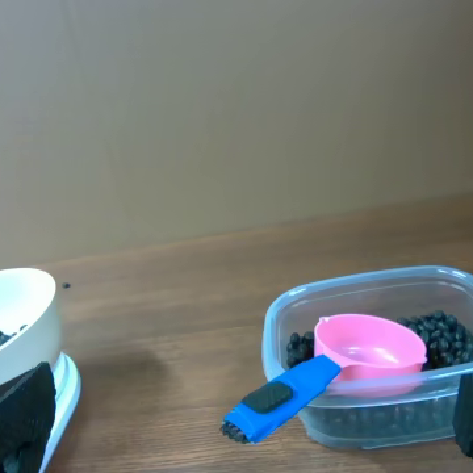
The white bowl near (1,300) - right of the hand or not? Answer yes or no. No.
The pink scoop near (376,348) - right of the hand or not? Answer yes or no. Yes.
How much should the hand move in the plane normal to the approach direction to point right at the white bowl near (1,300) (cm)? Left 24.9 cm, then down 15.1 cm.
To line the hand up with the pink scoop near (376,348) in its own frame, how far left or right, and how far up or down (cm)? Right 8.0 cm, then down 12.7 cm.
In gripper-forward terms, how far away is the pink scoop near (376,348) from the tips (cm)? 17.0 cm.
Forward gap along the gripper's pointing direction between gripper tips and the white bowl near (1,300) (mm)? 266 mm.
